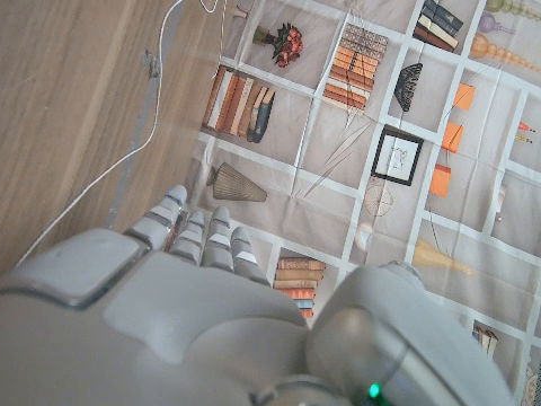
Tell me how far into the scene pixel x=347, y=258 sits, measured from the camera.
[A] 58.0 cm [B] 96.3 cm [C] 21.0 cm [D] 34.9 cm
[A] 58.0 cm
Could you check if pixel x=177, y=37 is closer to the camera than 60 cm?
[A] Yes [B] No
[A] Yes
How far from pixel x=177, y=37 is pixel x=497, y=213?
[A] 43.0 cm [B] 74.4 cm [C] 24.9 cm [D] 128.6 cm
[B] 74.4 cm
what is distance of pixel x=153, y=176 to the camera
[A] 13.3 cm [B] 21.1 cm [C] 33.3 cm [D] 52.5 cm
[C] 33.3 cm
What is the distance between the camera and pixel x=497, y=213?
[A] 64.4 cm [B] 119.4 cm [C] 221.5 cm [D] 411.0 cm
[A] 64.4 cm
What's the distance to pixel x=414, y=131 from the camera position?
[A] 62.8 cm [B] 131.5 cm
[A] 62.8 cm
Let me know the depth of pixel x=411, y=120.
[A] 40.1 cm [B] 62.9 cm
[B] 62.9 cm
